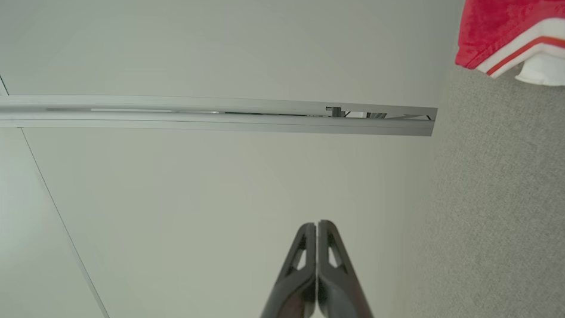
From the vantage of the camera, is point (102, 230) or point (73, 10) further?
point (102, 230)

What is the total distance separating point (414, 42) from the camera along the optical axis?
609 mm

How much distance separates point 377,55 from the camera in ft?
2.065

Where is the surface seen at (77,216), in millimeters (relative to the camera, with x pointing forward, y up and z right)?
(846, -161, -561)

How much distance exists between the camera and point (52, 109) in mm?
761

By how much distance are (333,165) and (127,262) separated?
0.665 meters

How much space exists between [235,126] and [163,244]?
0.414m

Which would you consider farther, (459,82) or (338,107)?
(338,107)

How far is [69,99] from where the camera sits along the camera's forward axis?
745 mm

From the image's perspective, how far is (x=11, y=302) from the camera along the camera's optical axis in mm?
976

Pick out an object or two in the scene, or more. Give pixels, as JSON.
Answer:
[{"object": "cloth", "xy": [559, 2]}]

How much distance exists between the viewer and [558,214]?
0.467 ft

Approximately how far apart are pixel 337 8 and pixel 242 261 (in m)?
0.666

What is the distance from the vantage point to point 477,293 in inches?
7.95

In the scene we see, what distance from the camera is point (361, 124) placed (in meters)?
0.680

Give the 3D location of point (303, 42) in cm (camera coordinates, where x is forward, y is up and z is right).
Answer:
(64.3, 23.6, 4.5)

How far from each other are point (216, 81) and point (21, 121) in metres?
0.488

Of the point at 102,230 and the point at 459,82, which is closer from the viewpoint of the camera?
the point at 459,82
